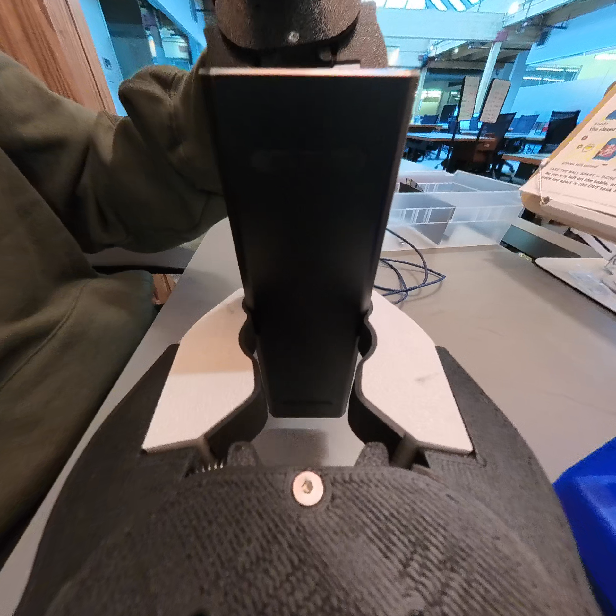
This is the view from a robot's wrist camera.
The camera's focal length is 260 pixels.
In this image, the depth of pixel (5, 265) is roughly 21.8 cm.
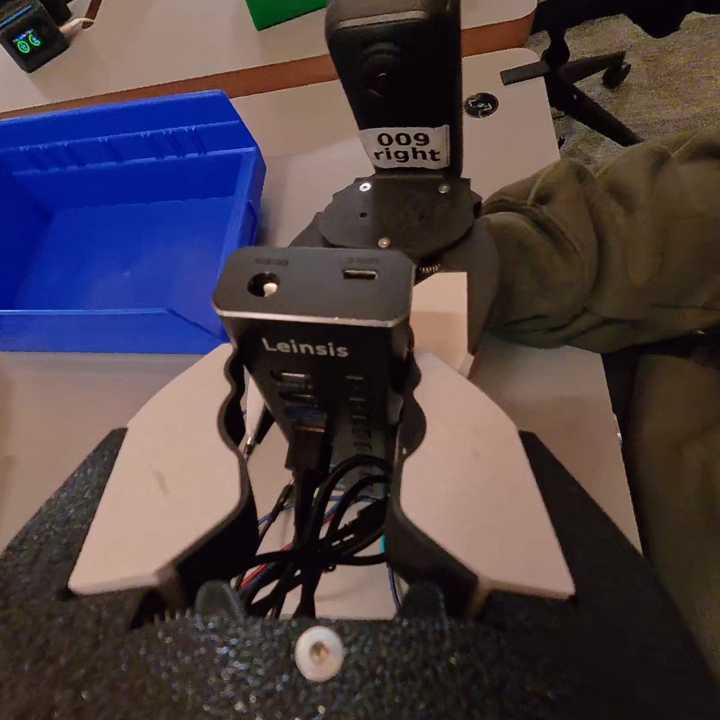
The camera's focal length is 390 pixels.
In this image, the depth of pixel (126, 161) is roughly 39.4 cm.
